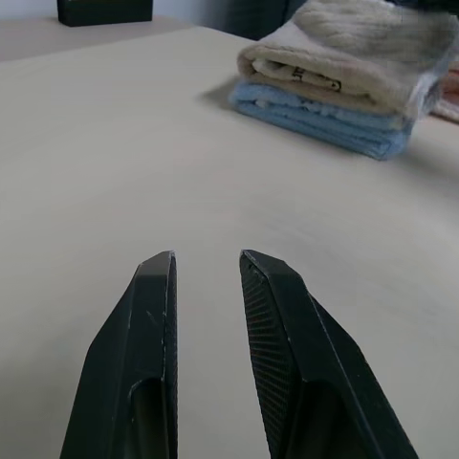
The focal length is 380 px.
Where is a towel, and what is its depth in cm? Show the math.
Location: (376, 56)
Endpoints: (271, 34), (445, 71)
Span in the image = √((445 - 271)² + (71 - 34)²) = 178 px
Physical span ≈ 14.9 cm
Distance from the camera = focal length · physical span / span in the image = 380 · 14.9 / 178 = 31.8 cm
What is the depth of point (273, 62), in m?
0.35
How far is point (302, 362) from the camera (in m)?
0.06
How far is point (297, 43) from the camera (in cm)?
33.8
